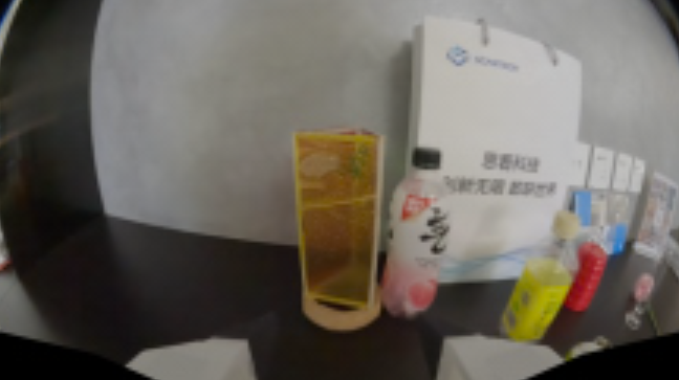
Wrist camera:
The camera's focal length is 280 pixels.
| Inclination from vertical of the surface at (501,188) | 3° |
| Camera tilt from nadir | 70° |
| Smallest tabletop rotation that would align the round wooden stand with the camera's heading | 89° |
